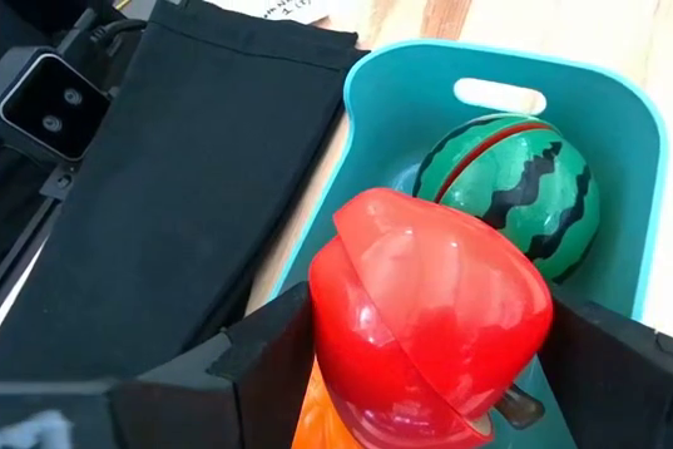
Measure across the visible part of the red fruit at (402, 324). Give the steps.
Real size ≈ 4.6 cm
Edges: (308, 277), (512, 379)
Apparent size = √((512 − 308)² + (379 − 277)²) = 228 px
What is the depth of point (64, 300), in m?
0.178
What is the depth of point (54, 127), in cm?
20.4
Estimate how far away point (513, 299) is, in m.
0.077
